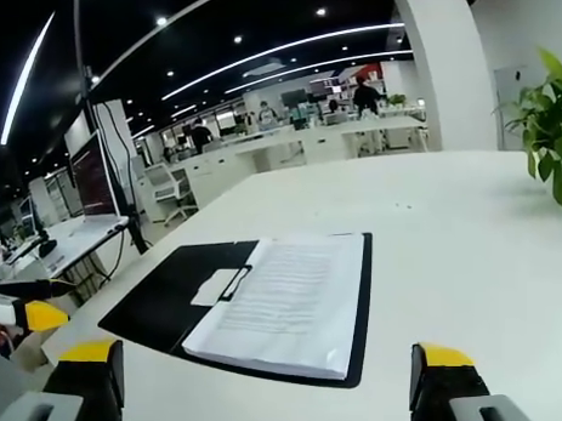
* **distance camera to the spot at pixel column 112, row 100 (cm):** 402.5
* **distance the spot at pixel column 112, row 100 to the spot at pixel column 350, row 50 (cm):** 563.4
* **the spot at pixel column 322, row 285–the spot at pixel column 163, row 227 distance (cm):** 326.2
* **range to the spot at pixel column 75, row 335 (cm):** 35.7
